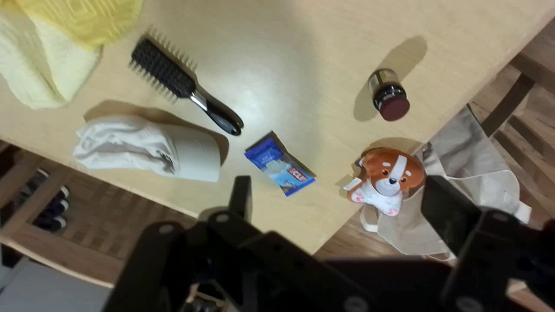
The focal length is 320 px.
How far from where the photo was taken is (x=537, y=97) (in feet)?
2.36

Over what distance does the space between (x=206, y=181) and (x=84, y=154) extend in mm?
237

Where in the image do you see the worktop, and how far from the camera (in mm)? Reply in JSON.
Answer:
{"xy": [321, 43], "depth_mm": 486}

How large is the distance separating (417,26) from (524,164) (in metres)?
0.47

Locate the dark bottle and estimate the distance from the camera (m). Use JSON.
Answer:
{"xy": [388, 92], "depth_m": 0.440}

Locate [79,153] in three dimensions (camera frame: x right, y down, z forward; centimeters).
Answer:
(-38.8, -0.7, 61.7)

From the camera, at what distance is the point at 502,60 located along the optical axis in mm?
478

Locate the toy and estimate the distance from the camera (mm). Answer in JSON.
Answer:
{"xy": [392, 173], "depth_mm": 552}

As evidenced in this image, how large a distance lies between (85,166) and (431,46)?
65.1 centimetres

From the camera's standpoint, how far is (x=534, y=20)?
0.44 metres

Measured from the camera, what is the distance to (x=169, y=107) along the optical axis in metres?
0.58

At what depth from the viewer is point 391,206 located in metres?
0.59

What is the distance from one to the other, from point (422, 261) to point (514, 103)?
0.84 metres

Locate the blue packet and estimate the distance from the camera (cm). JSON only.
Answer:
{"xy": [279, 166], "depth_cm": 61.2}

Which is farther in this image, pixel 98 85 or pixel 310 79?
pixel 98 85

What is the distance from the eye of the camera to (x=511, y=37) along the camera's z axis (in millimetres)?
458

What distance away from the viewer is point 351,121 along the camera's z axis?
560 mm

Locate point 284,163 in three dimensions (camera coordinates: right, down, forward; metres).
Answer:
(0.009, 0.013, 0.607)

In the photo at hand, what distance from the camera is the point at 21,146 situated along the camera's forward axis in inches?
26.50

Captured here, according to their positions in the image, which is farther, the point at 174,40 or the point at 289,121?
the point at 289,121

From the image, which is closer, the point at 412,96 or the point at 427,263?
the point at 427,263
